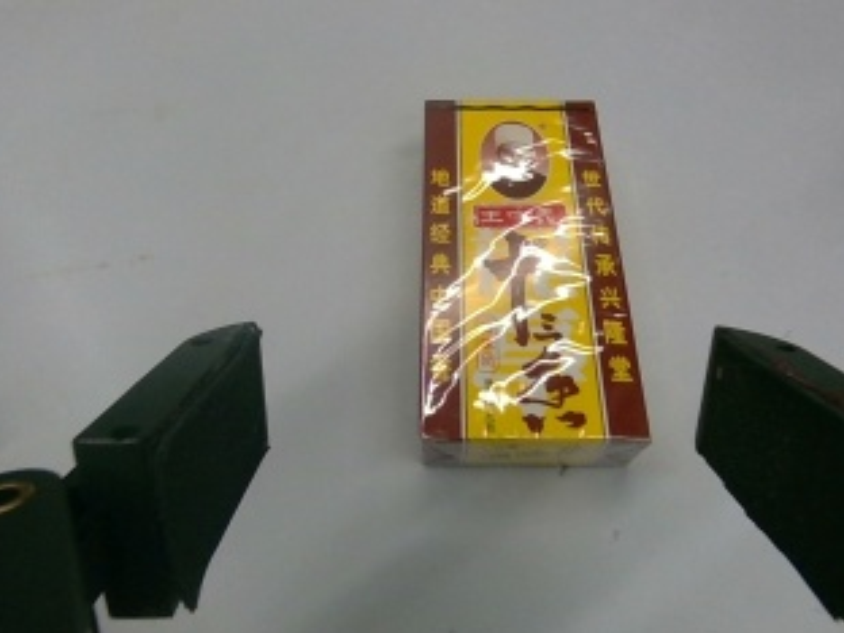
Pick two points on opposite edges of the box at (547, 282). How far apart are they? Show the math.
Physical size ~ 5.7 cm
Opposite edges: (423, 282), (623, 282)
Size in pixels = 623 - 423 = 200 px
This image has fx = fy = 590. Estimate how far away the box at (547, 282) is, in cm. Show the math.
Depth = focal length * physical size / size in pixels = 590 * 5.7 / 200 = 16.8 cm
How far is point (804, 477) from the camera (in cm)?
7.7
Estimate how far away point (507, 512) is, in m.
0.162
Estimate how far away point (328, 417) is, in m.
0.174
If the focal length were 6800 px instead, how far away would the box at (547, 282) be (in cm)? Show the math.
Depth = focal length * physical size / size in pixels = 6800 * 5.7 / 200 = 193.8 cm
